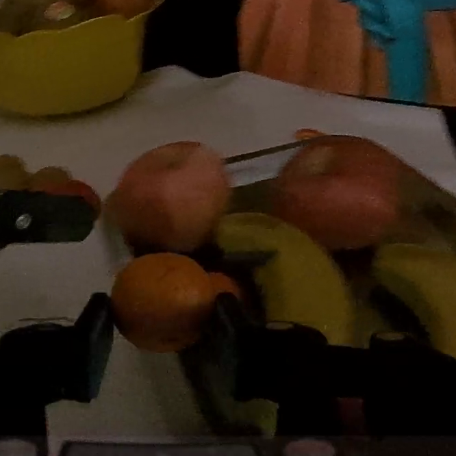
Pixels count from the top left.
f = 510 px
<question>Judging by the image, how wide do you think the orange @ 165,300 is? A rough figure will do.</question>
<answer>Approximately 3 centimetres.</answer>
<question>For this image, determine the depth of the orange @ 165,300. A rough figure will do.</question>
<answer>Approximately 14 centimetres.</answer>
